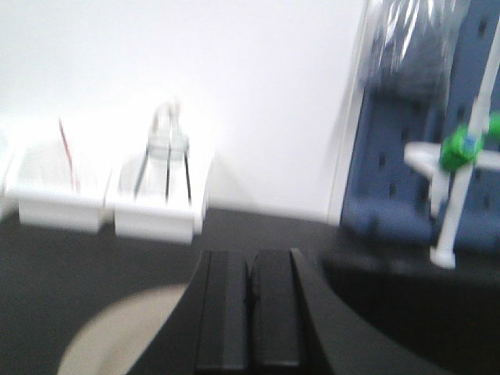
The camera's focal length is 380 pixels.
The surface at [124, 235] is 0mm above the table.
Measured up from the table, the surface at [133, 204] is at 59mm.
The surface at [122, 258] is 0mm above the table.
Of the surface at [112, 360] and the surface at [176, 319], the surface at [176, 319] is higher.
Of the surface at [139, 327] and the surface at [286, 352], the surface at [286, 352] is higher.
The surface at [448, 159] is 212mm above the table.
